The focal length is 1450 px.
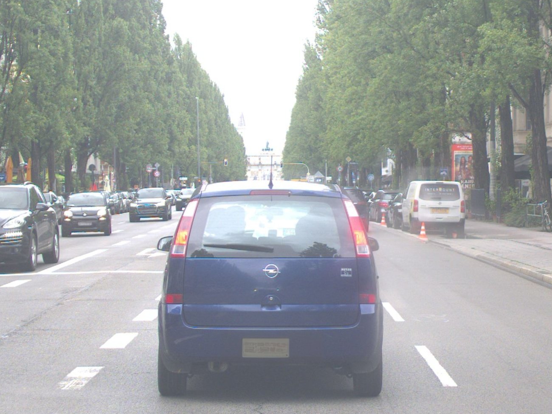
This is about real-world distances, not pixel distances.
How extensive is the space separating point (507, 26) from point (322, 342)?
137ft

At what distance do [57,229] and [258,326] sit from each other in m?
19.3

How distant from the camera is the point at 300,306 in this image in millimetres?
9974

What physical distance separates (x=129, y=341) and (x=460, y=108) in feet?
181

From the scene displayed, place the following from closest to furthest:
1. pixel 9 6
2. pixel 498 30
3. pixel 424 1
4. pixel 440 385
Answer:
pixel 440 385 < pixel 498 30 < pixel 424 1 < pixel 9 6

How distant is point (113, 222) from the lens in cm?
4882

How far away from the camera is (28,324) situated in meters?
17.0

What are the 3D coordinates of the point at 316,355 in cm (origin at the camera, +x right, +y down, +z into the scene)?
(28, 101, 995)

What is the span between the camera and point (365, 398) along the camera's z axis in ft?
34.4

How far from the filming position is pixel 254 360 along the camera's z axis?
32.6ft

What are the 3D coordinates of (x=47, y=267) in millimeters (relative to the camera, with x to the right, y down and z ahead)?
(-4359, 1150, 27821)

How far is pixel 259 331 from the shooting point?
9.97 metres

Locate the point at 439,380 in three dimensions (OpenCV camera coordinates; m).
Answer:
(1.36, 1.43, 12.03)

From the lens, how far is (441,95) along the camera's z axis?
247 ft

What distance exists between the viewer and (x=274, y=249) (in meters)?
10.5

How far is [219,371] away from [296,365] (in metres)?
0.54

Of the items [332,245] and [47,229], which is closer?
[332,245]

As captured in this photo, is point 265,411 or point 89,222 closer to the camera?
point 265,411

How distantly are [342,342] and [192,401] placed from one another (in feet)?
4.09

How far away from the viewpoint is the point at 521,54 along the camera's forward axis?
47.2m

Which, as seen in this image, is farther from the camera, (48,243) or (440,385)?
(48,243)

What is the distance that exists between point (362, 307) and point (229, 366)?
101cm

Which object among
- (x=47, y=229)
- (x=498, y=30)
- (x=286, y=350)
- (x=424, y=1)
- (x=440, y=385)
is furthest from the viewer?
(x=424, y=1)
